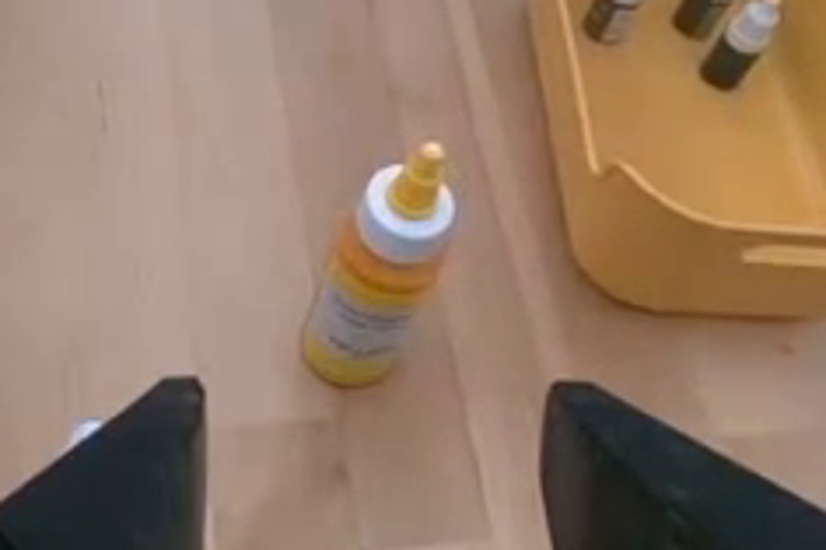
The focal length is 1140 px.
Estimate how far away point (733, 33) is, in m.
0.485
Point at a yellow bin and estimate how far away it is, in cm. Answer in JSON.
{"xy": [771, 194], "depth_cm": 47.8}
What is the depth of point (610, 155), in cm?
48.0
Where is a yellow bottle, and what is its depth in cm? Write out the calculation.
Location: (383, 267)
Endpoints: (338, 246), (433, 282)
Apparent size = √((433 − 338)² + (282 − 246)²) = 102 px
True size ≈ 3.1 cm
Distance = focal length × true size / apparent size = 1140 × 3.1 / 102 = 34.6 cm
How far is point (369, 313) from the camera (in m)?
0.363
